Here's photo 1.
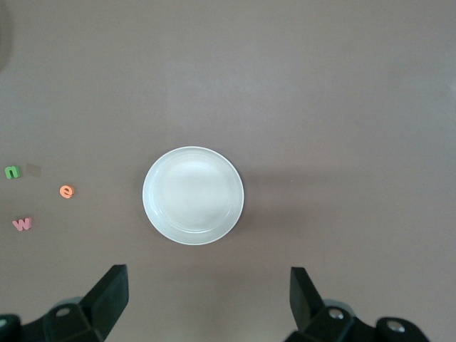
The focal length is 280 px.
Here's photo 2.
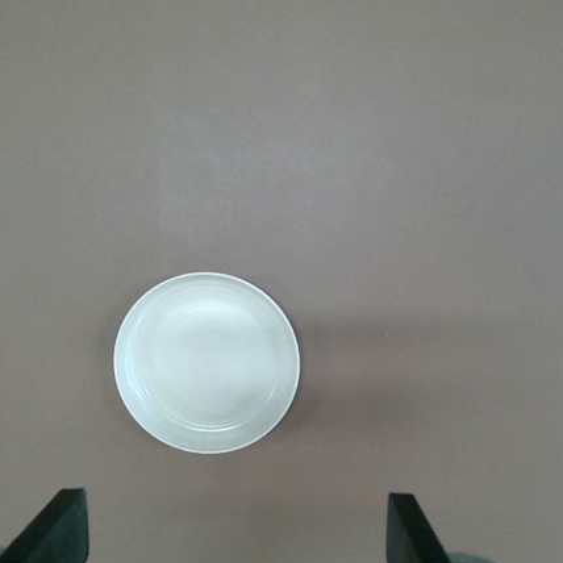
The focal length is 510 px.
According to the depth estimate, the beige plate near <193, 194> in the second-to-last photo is 0.56 metres from the camera.
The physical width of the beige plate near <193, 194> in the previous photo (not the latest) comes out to 0.20 metres.
